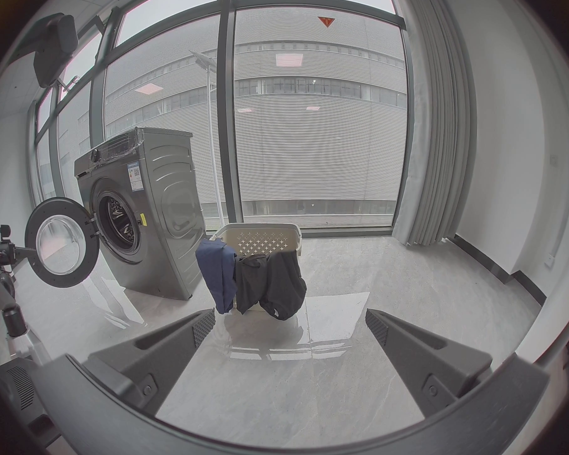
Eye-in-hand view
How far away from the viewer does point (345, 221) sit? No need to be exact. I'd estimate 142 cm.
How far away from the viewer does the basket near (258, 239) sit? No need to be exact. I'd estimate 82 cm.
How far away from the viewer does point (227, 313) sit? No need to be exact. I'd estimate 70 cm.
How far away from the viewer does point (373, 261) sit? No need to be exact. I'd estimate 103 cm.
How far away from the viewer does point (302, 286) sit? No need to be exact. I'd estimate 60 cm.
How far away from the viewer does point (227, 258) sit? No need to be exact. I'd estimate 56 cm.
